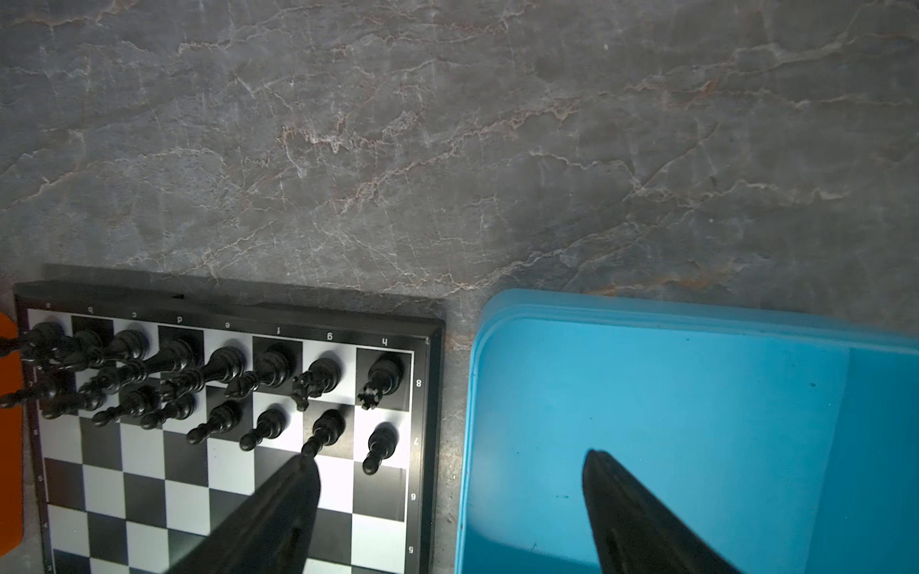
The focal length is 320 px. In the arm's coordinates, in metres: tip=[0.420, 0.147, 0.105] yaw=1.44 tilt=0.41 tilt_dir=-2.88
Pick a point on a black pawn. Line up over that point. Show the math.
Black pawn: at (225, 415)
Where the gripper would land: (461, 406)
Gap right in the picture ≈ -0.140 m
Gap up in the picture ≈ -0.026 m
Picture right, in the arm's axes = (cos(yaw), sin(yaw)) = (cos(1.44), sin(1.44)) = (0.130, 0.991)
Picture up, in the arm's axes = (-sin(yaw), cos(yaw)) = (-0.991, 0.130)
Move = gap right * picture right + gap up * picture up = -0.140 * (0.130, 0.991) + (-0.026) * (-0.991, 0.130) = (0.008, -0.142) m
New position = tip + move = (0.420, 0.147) + (0.008, -0.142) = (0.428, 0.005) m
Length of the move = sqrt(0.008^2 + (-0.142)^2) = 0.142 m
Lined up to begin with (within 0.02 m)? 0.142 >= 0.02, so no
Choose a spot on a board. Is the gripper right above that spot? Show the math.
Board: at (139, 493)
Where the gripper would land: (461, 406)
Gap right in the picture ≈ -0.214 m
Gap up in the picture ≈ -0.084 m
Picture right, in the arm's axes = (cos(yaw), sin(yaw)) = (cos(1.44), sin(1.44)) = (0.130, 0.991)
Picture up, in the arm's axes = (-sin(yaw), cos(yaw)) = (-0.991, 0.130)
Move = gap right * picture right + gap up * picture up = -0.214 * (0.130, 0.991) + (-0.084) * (-0.991, 0.130) = (0.055, -0.223) m
New position = tip + move = (0.420, 0.147) + (0.055, -0.223) = (0.475, -0.076) m
Length of the move = sqrt(0.055^2 + (-0.223)^2) = 0.230 m
Lined up (within 0.02 m)? 0.230 >= 0.02, so no
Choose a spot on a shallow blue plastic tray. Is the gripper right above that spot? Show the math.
Shallow blue plastic tray: at (754, 411)
Where the gripper would land: (461, 406)
Gap right in the picture ≈ 0.145 m
Gap up in the picture ≈ -0.017 m
Picture right, in the arm's axes = (cos(yaw), sin(yaw)) = (cos(1.44), sin(1.44)) = (0.130, 0.991)
Picture up, in the arm's axes = (-sin(yaw), cos(yaw)) = (-0.991, 0.130)
Move = gap right * picture right + gap up * picture up = 0.145 * (0.130, 0.991) + (-0.017) * (-0.991, 0.130) = (0.036, 0.141) m
New position = tip + move = (0.420, 0.147) + (0.036, 0.141) = (0.456, 0.288) m
Length of the move = sqrt(0.036^2 + 0.141^2) = 0.146 m
Lined up (within 0.02 m)? 0.146 >= 0.02, so no
